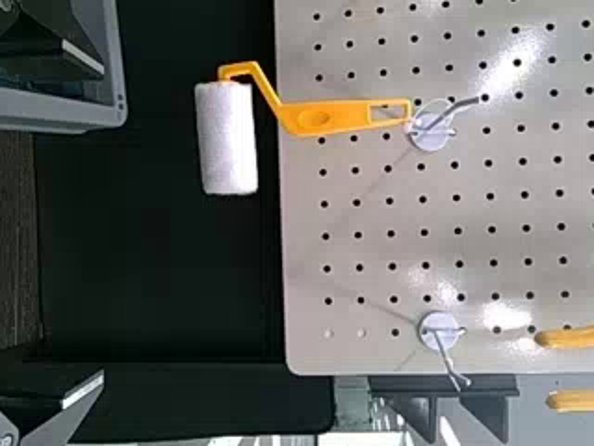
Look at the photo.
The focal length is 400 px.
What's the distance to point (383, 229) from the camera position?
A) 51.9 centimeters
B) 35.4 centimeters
B
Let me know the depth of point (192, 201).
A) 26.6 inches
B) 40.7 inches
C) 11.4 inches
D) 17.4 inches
D
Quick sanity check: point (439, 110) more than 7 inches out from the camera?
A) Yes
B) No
A
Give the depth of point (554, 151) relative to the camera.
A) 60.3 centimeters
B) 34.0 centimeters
B
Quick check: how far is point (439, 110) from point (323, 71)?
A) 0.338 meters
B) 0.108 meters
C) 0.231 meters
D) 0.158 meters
B
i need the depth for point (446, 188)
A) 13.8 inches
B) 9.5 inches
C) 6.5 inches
A
